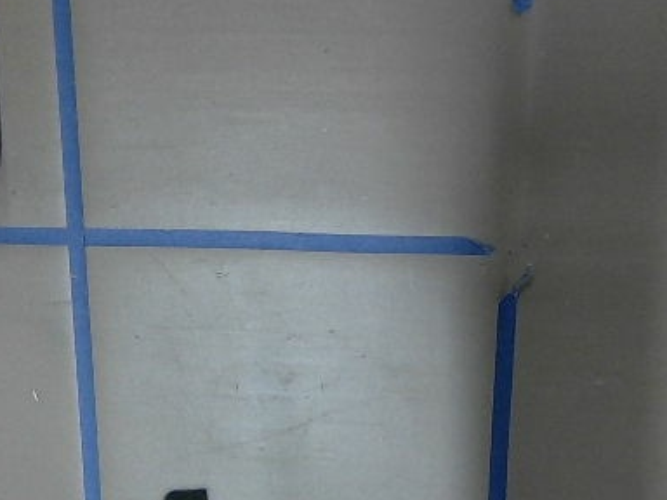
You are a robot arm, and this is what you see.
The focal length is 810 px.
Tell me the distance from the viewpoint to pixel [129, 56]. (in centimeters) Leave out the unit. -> 43.3
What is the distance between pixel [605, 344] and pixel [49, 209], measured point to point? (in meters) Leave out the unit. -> 0.313
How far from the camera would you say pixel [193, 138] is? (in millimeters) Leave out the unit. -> 438
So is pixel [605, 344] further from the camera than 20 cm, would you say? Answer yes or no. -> yes
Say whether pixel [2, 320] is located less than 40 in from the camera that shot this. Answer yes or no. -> yes
